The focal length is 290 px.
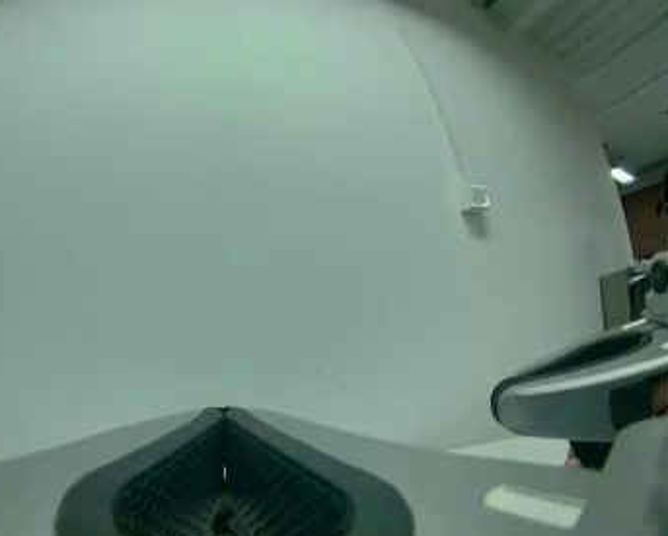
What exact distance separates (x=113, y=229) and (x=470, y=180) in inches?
36.74

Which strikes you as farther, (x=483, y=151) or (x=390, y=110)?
(x=483, y=151)

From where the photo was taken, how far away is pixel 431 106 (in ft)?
2.864

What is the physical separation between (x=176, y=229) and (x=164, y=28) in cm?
55.6

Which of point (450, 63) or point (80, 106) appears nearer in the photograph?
point (80, 106)

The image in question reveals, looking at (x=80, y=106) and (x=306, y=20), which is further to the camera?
(x=306, y=20)

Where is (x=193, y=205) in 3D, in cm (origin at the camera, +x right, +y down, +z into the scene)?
(-25.5, -12.0, 49.7)

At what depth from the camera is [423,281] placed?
721 millimetres

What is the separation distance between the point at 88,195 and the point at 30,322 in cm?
26.5

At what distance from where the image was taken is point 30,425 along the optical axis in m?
0.290

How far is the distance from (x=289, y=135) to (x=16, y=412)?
792 millimetres

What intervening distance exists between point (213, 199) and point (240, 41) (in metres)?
0.459

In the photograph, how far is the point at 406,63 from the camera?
873mm

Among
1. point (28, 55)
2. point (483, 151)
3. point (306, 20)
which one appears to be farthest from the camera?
point (483, 151)

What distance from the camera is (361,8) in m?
0.859

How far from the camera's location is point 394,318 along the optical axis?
66.6 centimetres

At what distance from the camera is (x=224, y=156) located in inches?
21.35

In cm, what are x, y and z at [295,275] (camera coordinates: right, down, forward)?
(-7.3, 1.5, 57.2)

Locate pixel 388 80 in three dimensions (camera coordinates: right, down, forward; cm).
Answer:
(18.9, -53.3, 81.1)

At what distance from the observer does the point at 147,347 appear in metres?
0.420

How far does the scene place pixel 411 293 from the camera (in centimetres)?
69.9

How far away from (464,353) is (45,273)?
0.940m

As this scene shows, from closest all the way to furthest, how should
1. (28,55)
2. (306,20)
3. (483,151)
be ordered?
(28,55) → (306,20) → (483,151)
